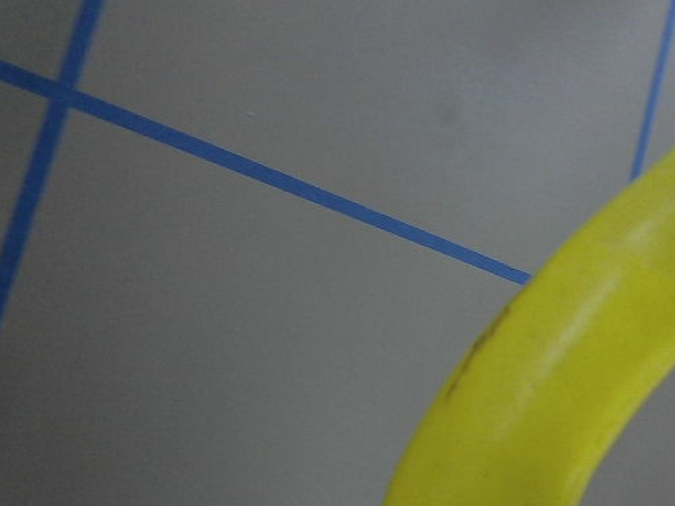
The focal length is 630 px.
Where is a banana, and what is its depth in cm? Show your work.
Location: (502, 455)
Endpoints: (511, 301), (647, 393)
Size in pixels = sqrt((647 - 511)**2 + (393 - 301)**2) = 164 px
Physical size ~ 3.5 cm
Distance = focal length * physical size / size in pixels = 630 * 3.5 / 164 = 13.4 cm
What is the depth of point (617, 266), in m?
0.130
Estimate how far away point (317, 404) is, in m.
0.409
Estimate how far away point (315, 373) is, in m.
0.407
